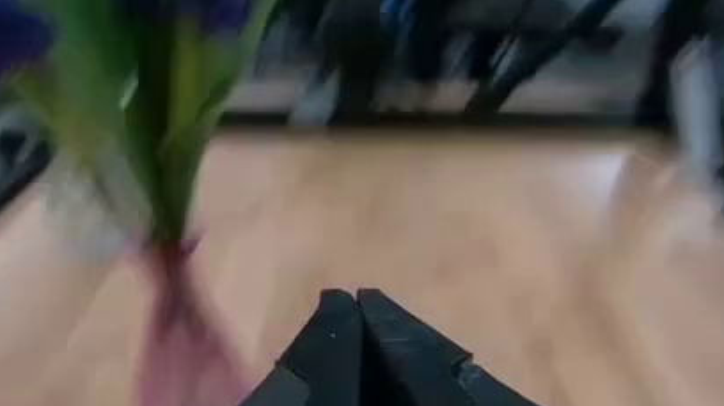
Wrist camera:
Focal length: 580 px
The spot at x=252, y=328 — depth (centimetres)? Approximately 40.4 cm
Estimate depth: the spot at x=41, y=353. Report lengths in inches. Approximately 14.6 in
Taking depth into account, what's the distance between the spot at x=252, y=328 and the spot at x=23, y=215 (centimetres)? Approximately 30.9 cm
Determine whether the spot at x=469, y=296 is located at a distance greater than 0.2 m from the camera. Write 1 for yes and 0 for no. 1
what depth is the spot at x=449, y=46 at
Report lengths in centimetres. Approximately 111.9 cm
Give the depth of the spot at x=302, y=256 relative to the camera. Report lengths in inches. Approximately 19.1 in
